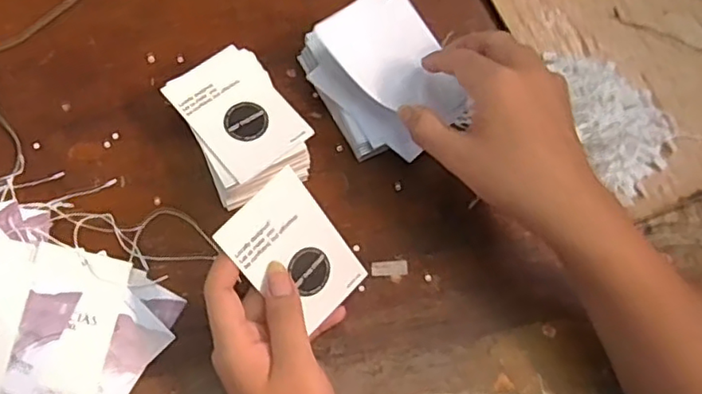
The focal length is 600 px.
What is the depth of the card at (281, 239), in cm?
35.2
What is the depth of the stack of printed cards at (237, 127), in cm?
42.0
